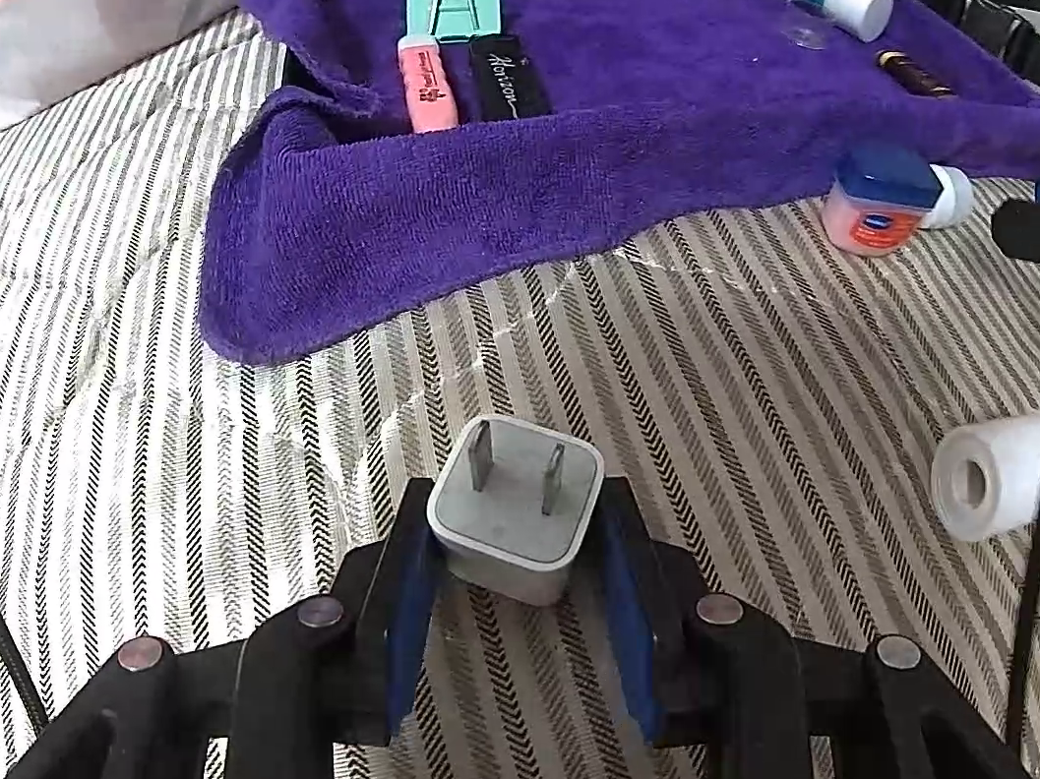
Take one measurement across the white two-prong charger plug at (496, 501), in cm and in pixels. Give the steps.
True size ≈ 2.8 cm
Edges: (436, 480), (587, 533)
Apparent size = √((587 − 436)² + (533 − 480)²) = 160 px
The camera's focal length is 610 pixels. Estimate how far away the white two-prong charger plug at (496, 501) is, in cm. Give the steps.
Distance = focal length × true size ÷ apparent size = 610 × 2.8 ÷ 160 = 10.7 cm
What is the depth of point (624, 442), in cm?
13.7
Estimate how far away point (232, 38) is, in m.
0.272
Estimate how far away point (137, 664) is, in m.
0.062
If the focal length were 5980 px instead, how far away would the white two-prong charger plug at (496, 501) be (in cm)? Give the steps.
Distance = focal length × true size ÷ apparent size = 5980 × 2.8 ÷ 160 = 104.7 cm
